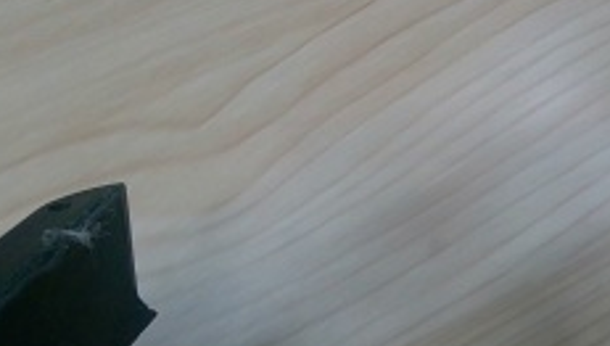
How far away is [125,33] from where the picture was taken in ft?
0.563

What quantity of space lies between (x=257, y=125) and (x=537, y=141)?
0.068 metres

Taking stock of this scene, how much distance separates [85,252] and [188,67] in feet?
0.290

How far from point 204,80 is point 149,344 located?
7.1 cm

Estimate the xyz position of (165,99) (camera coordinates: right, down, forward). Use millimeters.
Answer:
(-37, -20, 156)

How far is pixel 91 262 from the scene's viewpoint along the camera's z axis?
0.083 meters

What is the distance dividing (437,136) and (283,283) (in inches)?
1.97

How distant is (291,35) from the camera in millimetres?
160

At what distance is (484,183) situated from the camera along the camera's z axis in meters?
0.127

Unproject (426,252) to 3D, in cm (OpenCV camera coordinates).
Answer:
(2.6, 1.7, 12.2)

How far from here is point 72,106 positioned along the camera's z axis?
16.1cm

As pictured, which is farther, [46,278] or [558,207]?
[558,207]

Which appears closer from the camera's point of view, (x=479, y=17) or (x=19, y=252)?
(x=19, y=252)

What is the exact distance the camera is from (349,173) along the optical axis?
135mm

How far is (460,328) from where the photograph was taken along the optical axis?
0.369 feet

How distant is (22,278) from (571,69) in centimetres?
12.6

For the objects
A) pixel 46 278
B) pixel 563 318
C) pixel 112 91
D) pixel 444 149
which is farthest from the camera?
pixel 112 91

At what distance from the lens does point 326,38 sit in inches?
6.19

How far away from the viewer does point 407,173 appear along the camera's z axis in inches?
5.21

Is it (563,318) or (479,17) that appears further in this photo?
(479,17)

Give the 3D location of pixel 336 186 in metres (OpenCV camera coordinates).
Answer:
(0.008, 0.003, 0.134)

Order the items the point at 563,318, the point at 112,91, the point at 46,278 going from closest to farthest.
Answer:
the point at 46,278 < the point at 563,318 < the point at 112,91

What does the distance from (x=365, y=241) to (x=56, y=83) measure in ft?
0.331
